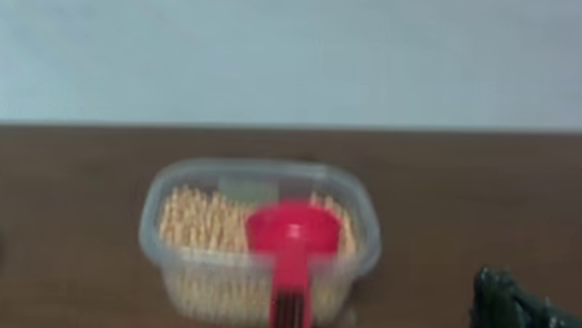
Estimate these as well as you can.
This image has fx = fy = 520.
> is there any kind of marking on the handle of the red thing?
yes, there's a dark patch with thin lines or ridges running along it.
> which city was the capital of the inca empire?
cusco, in what's now peru.
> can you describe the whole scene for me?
a see-through plastic tub packed with thin tan sticks sits on a dark brown surface, and a red or pinkish scoop with a handle is at its front. behind the surface is a plain pale bluish-grey area, and something dark pokes in at the bottom right corner. the whole image is pretty blurry.
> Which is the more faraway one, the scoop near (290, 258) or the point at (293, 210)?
the point at (293, 210)
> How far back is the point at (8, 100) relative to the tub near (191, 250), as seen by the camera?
26 cm
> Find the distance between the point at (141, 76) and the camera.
58 cm
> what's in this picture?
a blurry shot of a clear plastic container full of thin, light tan sticks on a dark brown surface, with a red scoop-like object in front of or over it.
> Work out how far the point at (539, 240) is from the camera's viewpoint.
48 cm
